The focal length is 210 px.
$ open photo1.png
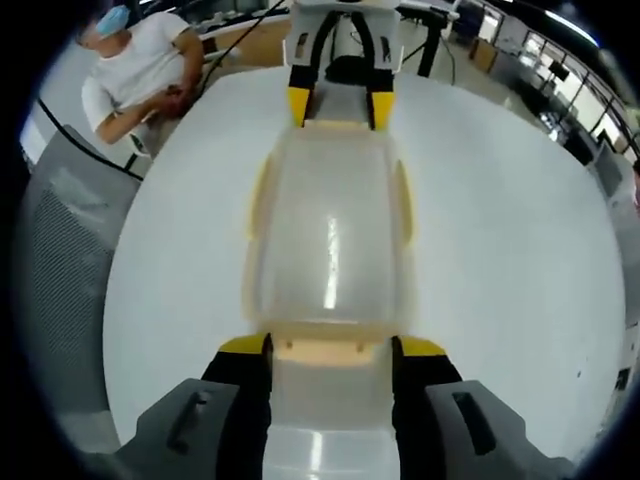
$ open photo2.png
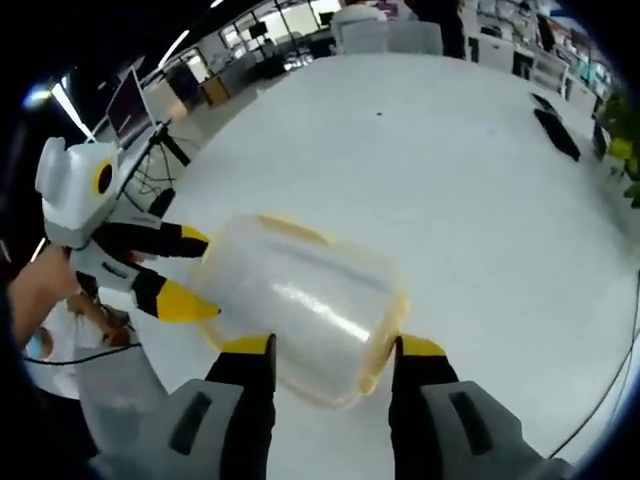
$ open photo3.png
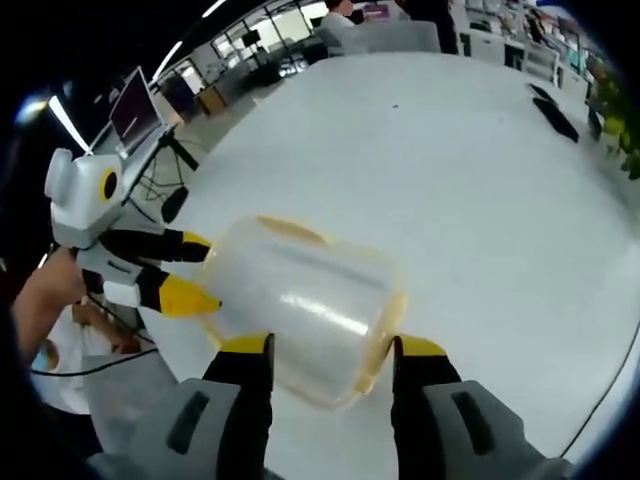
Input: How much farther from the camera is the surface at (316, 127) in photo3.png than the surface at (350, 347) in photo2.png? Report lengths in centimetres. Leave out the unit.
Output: 19.1
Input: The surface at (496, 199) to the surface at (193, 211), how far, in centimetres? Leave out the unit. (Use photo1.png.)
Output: 29.0
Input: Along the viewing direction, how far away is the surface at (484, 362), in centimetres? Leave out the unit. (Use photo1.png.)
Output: 10.9
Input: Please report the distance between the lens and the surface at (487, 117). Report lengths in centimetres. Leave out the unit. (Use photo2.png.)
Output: 25.9
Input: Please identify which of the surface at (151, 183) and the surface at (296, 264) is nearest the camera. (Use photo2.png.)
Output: surface at (296, 264)
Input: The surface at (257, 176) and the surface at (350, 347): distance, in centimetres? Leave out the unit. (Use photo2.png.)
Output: 29.2
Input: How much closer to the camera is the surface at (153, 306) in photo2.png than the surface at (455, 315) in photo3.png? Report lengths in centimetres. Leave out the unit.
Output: 5.6
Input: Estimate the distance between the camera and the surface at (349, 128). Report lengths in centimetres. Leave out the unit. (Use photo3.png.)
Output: 32.9
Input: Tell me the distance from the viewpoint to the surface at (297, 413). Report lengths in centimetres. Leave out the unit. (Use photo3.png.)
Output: 15.4
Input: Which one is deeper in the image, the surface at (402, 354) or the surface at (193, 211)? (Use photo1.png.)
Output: surface at (193, 211)
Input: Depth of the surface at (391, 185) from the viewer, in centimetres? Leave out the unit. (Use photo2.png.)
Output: 24.1
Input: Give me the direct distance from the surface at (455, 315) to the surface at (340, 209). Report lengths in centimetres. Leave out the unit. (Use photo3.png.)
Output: 17.1
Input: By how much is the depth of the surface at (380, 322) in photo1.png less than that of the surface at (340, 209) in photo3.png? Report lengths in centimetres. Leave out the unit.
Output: 12.6
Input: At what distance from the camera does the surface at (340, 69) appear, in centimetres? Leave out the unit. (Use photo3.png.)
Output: 55.7
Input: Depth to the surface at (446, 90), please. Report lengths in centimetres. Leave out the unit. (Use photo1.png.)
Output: 25.0
